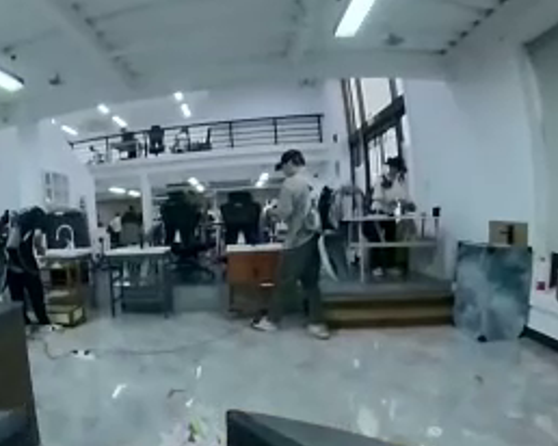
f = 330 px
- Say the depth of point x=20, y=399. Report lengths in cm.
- approx. 96.4 centimetres
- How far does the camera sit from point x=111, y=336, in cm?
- approx. 265.2 centimetres
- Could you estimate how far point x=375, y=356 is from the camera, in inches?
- approx. 102.9 inches
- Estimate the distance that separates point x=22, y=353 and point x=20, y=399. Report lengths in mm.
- approx. 213 millimetres
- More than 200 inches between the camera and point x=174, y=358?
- no
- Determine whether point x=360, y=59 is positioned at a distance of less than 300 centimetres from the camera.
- no
